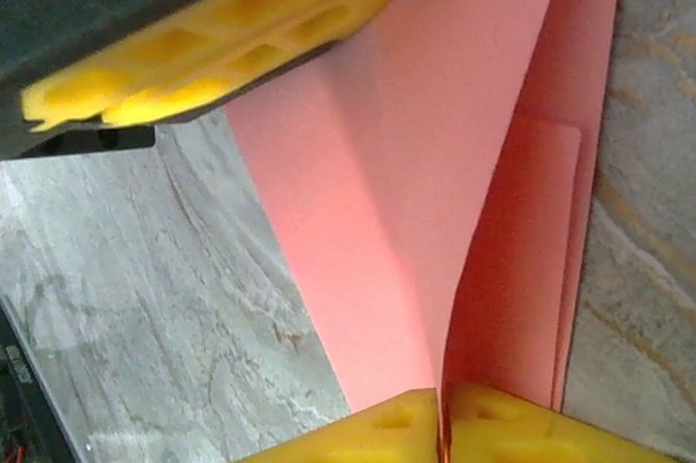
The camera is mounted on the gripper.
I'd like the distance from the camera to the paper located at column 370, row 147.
10.4 cm.
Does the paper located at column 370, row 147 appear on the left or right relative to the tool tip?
Left.
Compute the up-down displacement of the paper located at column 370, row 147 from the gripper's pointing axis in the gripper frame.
Up 3.4 cm.
